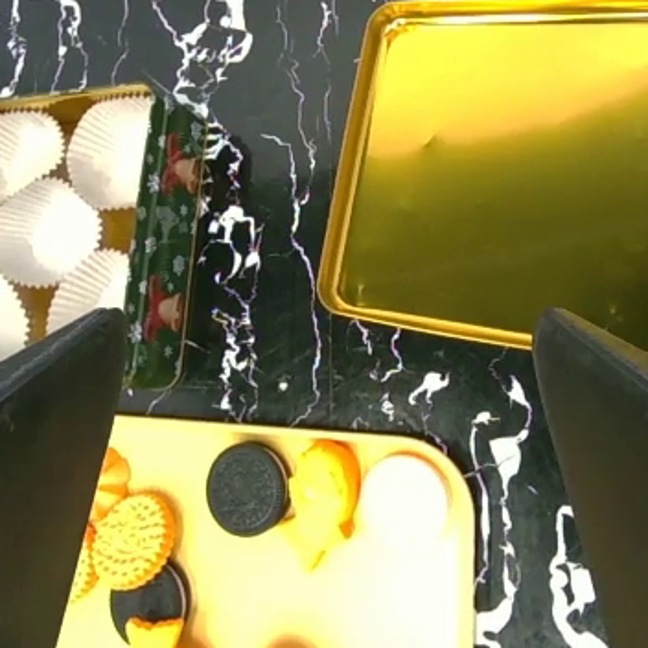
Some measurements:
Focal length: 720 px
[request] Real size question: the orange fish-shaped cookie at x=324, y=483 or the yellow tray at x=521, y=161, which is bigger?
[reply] yellow tray
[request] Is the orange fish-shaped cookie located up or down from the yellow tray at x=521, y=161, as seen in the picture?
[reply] down
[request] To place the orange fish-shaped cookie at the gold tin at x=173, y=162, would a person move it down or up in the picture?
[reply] up
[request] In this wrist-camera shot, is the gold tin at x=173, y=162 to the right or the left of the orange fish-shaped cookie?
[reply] left
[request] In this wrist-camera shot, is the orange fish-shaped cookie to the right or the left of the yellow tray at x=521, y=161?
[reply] left
